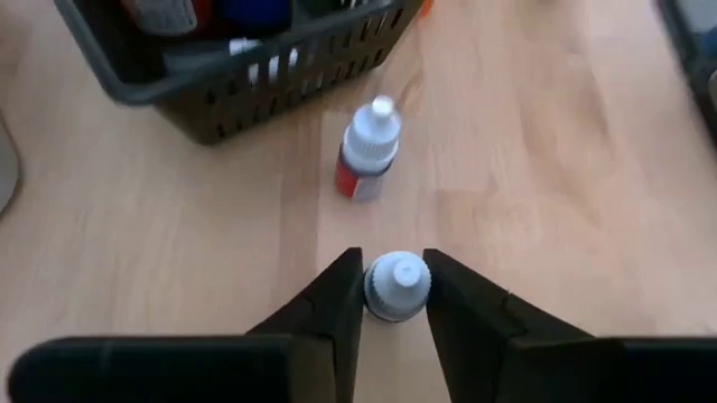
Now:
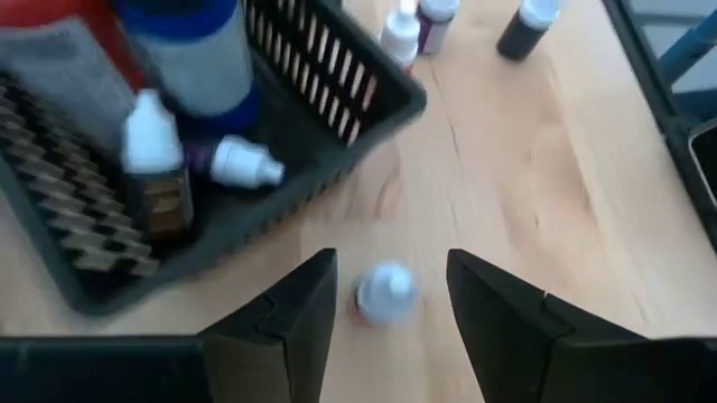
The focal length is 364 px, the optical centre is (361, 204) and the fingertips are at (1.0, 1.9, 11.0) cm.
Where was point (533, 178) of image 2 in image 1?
[554, 97]
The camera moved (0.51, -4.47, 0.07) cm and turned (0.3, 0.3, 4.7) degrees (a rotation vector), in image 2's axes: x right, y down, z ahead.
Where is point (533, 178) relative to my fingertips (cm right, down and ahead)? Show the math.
In image 1: (554, 97)
Lens distortion: small
With the camera's turn undone = (554, 97) rotated by (-0.3, -0.3, -4.7) degrees = (542, 84)
Shift in y = 84 - 178 = -94 px
Pixels from centre = 84 - 204 = -120 px
Depth = (focal length * move down - pixels from centre * move ahead) / shift = (364 * (-4.47) - (-120) * 0.07) / (-94) = (-1627.08 - (-8.4)) / (-94) = -1618.68 / (-94) = 17.2 cm
Right of the camera = (x - centre x) * depth / focal length = (533 - 361) * 17.2 / 364 = 8.1 cm
Down from the camera = (y - centre y) * depth / focal length = (178 - 204) * 17.2 / 364 = -1.2 cm
From the fingertips = (right, down, depth) - fingertips = (8.1, -1.2, 17.2) - (1.0, 1.9, 11.0) = (7.1, -3.1, 6.2) cm
Would closing now pinch that exact spot? no
